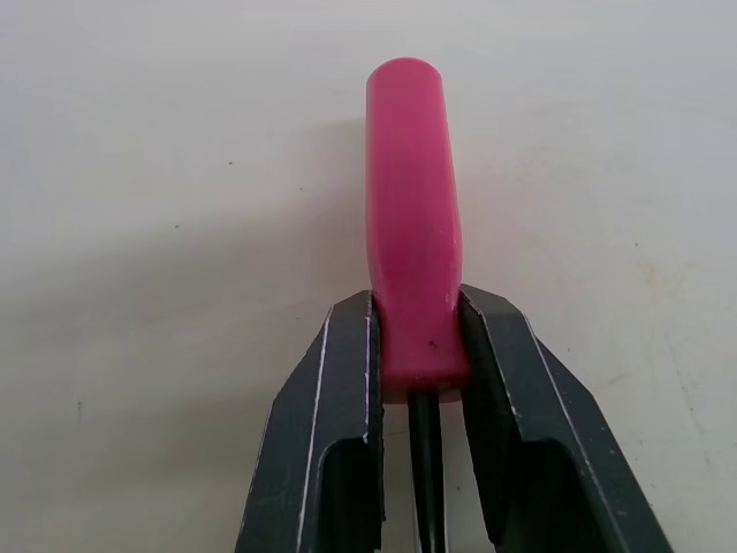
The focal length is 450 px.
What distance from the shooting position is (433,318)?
0.083 metres

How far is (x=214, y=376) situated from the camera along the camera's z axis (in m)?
0.095

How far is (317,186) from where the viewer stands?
5.01 inches

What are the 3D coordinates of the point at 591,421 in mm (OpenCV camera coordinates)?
(30, 19, 61)

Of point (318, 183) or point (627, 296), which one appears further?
point (318, 183)

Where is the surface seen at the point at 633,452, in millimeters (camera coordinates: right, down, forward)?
(52, 34, 87)

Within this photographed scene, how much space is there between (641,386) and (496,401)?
0.163 feet

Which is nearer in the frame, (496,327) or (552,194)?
(496,327)

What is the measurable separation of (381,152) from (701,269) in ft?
0.280

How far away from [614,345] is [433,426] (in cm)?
5.0

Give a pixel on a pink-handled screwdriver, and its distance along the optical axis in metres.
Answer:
(411,206), 0.095 metres

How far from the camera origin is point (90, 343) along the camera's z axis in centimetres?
10.3

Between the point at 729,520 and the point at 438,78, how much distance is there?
0.112 metres

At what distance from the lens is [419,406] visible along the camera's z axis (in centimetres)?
8.0

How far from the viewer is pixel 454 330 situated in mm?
82

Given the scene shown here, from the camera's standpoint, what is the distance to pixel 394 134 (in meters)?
0.104

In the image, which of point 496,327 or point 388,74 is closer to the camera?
point 496,327

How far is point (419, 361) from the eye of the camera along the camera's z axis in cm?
7.8
